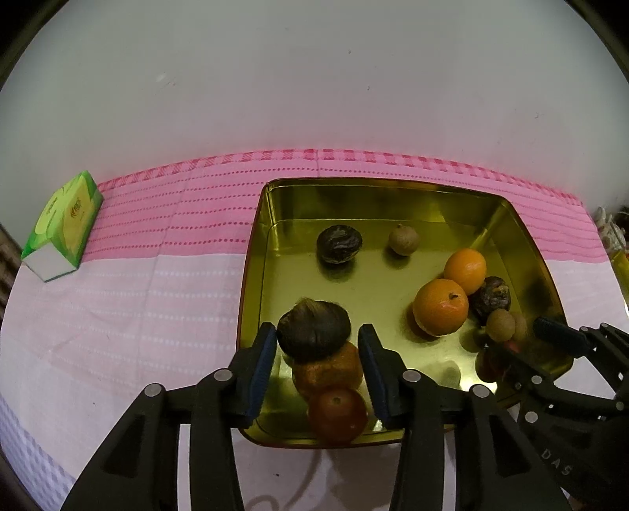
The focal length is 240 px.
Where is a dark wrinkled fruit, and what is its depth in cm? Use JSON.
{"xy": [339, 242], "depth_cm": 17.6}
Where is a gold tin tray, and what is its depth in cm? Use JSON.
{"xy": [376, 290], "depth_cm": 18.1}
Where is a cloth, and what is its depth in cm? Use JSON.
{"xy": [147, 309], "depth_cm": 16.4}
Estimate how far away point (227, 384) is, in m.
0.070
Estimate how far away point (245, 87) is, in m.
0.208
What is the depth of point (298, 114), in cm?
24.1
